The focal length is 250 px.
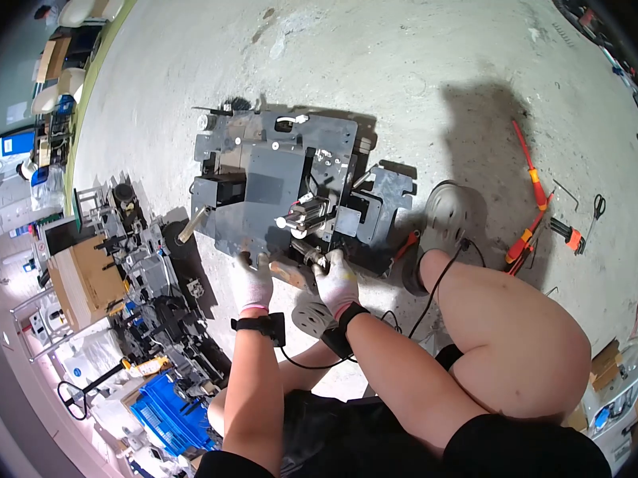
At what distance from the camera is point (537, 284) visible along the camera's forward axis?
1.620ft

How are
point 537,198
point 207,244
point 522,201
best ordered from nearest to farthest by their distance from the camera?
point 537,198 < point 522,201 < point 207,244

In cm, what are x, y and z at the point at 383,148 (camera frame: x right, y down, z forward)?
(17.1, -24.4, 60.9)

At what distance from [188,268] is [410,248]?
3.213 feet

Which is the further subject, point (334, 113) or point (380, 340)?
point (334, 113)

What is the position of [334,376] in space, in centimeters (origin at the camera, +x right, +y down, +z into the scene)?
(6.8, 56.1, 89.1)

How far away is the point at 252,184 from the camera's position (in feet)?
1.978

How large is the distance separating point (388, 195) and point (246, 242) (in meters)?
0.389

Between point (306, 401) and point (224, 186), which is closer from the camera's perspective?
point (306, 401)

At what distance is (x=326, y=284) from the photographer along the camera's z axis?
0.497m

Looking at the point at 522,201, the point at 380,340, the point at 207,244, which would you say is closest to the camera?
the point at 380,340

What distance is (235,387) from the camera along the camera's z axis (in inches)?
12.70

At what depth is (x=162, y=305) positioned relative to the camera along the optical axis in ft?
2.598

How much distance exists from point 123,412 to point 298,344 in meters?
2.056

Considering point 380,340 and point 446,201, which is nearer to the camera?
point 380,340

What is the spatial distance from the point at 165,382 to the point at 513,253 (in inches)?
71.84

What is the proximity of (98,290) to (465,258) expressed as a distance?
222.0cm

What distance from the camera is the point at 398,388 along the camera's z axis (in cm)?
27.5

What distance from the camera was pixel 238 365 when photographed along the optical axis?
13.64 inches

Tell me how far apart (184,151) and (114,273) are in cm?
126.6

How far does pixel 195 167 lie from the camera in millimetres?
905

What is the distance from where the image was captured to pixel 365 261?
2.085 feet

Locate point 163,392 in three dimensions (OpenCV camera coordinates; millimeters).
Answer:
(-1030, 996, 1127)
